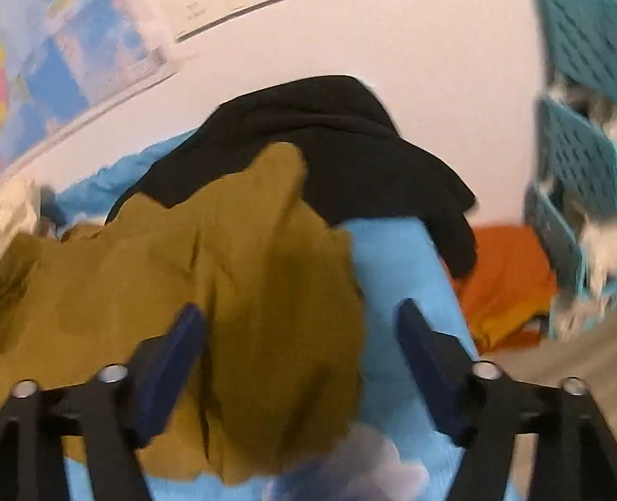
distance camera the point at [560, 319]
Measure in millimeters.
From where the picture was taken, the point at [560, 319] is about 600 mm away.

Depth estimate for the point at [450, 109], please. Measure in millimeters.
The distance from the camera to the point at [450, 109] is 496 mm.

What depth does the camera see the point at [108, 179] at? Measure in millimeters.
Along the camera's viewing axis, the point at [108, 179] is 481 mm out.

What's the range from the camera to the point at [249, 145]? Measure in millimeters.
The point at [249, 145] lies at roughly 381 mm from the camera.

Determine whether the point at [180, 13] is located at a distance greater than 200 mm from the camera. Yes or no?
yes

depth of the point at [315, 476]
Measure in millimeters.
The distance from the camera to the point at [315, 476] is 173 mm.

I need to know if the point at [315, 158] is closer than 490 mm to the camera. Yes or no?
yes

